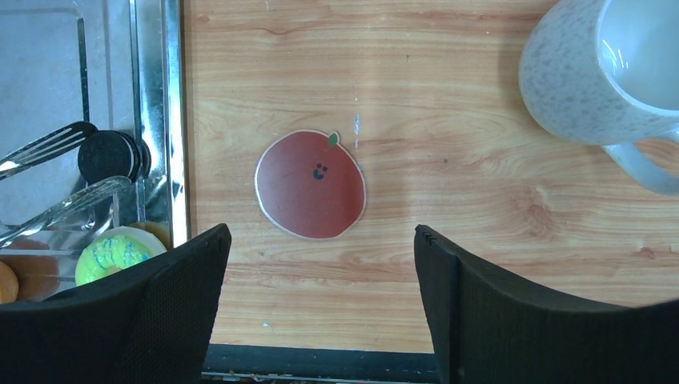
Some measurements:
In camera coordinates, the white mug has a depth of 6.9 inches.
The lateral shift required before the jaws line up with the black cookie is 7.0 inches to the left.
The depth of the black cookie is 10.6 inches.
The left/right displacement of the red coaster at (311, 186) relative to the tool tip is 0.5 inches to the left.
To center on the white mug, the arm must translate right.
Projected onto the approach axis, the distance from the fingertips to the red coaster comes to 3.7 inches.
